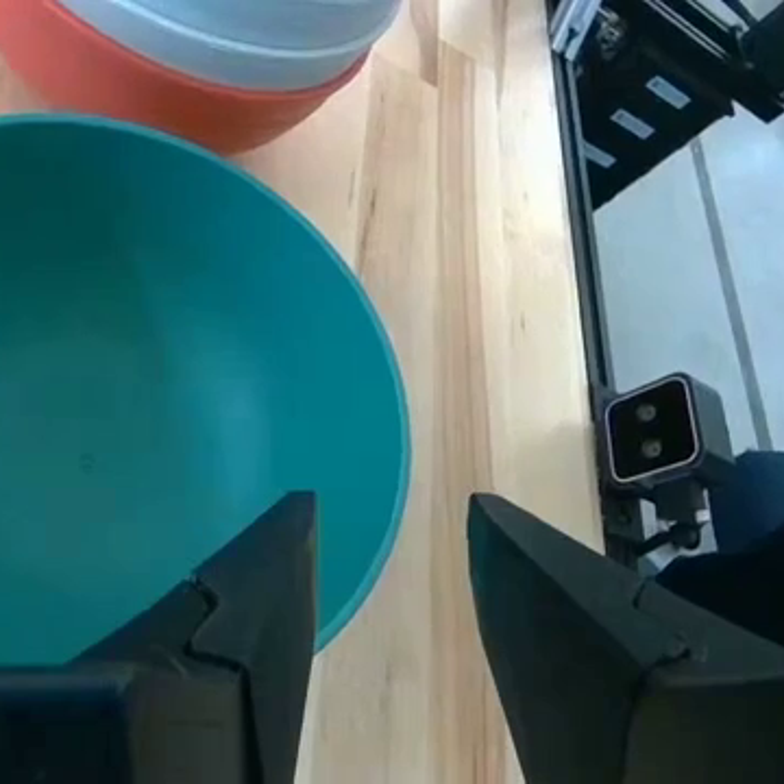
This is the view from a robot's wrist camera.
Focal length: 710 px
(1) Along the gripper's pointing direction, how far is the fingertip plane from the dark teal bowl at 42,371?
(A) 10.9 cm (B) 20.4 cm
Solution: (A)
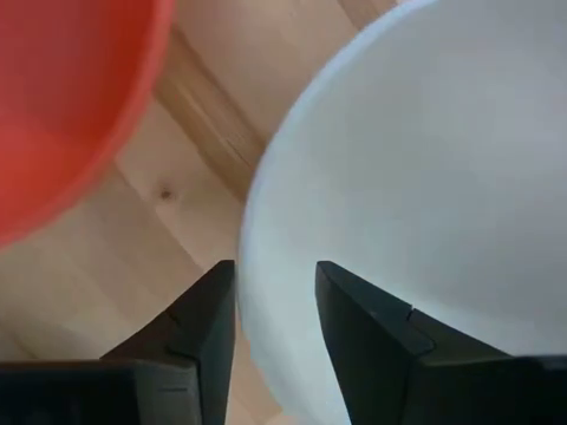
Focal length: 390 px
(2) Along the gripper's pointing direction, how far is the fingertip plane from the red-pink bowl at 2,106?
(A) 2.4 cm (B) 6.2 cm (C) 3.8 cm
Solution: (B)
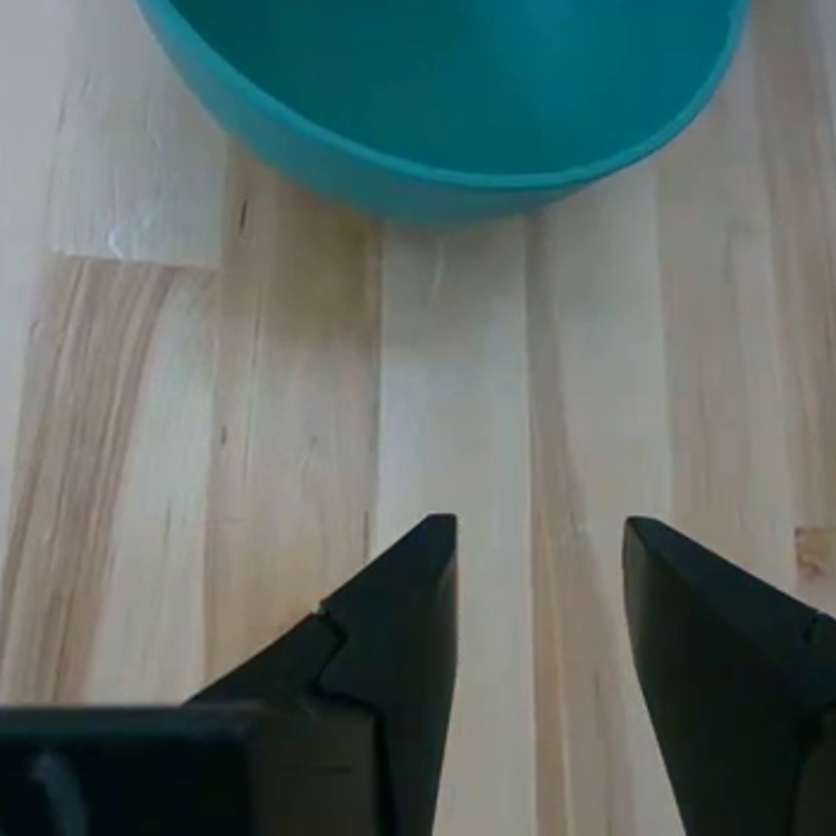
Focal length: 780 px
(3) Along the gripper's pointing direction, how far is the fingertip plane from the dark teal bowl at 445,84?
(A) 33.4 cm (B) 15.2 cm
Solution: (B)
